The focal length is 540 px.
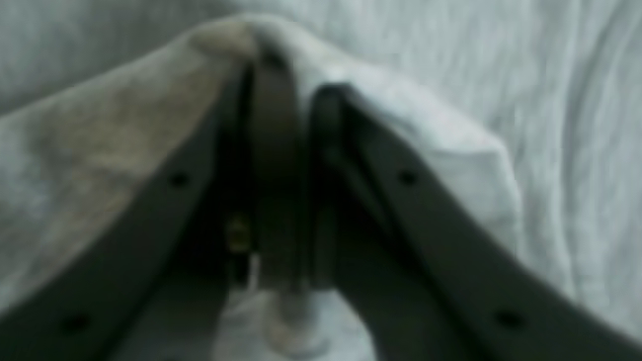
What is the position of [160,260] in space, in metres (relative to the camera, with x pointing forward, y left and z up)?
(0.067, 0.020, -0.010)

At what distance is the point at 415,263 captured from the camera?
0.071 meters

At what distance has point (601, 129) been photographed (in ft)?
0.558

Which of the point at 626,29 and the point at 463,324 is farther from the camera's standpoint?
the point at 626,29

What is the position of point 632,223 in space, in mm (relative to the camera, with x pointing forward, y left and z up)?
(169, -93, -12)

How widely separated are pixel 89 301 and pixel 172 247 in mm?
12

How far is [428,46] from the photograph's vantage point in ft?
0.572

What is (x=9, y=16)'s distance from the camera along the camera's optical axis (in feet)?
0.607

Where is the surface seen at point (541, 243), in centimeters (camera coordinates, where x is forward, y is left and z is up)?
(16.7, -6.5, -1.8)

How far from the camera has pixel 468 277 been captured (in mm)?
66

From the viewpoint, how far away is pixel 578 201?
169 millimetres

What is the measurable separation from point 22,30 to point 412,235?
175 millimetres

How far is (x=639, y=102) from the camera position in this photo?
6.75 inches

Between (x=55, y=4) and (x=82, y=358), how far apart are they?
0.170 metres

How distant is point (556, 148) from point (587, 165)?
0.010 metres

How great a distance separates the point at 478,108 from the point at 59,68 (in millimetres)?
143

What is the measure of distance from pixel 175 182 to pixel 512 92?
12.3 cm

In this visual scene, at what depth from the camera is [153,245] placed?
0.229ft

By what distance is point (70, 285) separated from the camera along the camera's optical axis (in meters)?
0.064
